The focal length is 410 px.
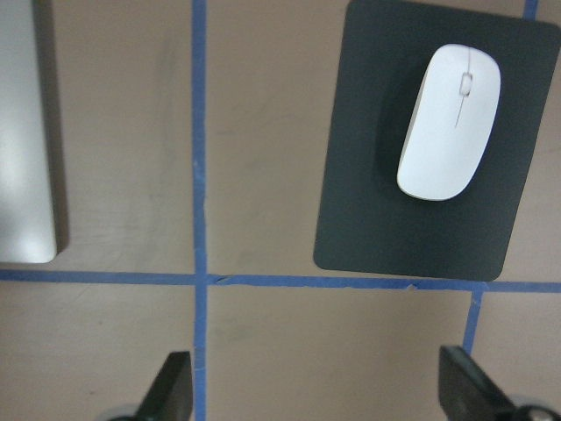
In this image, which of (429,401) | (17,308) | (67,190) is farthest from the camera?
(429,401)

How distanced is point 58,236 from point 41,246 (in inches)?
0.53

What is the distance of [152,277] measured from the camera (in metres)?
0.327

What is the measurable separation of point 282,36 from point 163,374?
0.785 feet

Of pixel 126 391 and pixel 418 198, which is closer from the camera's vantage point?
pixel 418 198

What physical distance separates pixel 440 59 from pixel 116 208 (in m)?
0.262

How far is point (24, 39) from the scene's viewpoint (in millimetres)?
267

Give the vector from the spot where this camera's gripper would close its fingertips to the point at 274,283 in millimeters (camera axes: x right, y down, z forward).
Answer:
(-20, 3, 177)

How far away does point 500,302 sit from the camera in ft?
1.178

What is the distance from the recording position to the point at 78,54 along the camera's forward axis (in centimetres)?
27.9

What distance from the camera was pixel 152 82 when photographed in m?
0.288

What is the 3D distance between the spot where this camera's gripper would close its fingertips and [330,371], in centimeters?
22.4

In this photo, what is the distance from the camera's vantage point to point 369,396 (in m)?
0.375

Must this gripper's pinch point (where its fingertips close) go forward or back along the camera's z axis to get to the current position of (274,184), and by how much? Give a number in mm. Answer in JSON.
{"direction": "forward", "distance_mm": 155}

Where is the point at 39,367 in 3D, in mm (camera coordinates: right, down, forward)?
(-207, 134, 340)

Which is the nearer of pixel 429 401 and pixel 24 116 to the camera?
pixel 24 116

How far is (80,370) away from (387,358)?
26.7 centimetres

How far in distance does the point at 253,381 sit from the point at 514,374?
0.246 m

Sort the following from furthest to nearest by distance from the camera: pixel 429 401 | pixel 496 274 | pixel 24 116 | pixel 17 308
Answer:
1. pixel 429 401
2. pixel 496 274
3. pixel 17 308
4. pixel 24 116

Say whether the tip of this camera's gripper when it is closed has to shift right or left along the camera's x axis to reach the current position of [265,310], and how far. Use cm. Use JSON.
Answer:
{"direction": "left", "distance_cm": 2.8}

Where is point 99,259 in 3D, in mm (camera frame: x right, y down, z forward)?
(-147, 41, 319)

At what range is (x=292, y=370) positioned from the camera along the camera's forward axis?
1.182ft

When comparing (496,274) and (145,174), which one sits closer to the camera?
(145,174)

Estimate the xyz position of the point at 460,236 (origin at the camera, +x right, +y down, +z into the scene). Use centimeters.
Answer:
(14.6, 2.4, 33.9)

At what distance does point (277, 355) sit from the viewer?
0.355 m

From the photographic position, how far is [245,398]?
36.4 cm

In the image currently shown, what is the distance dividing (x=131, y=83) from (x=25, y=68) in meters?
0.069
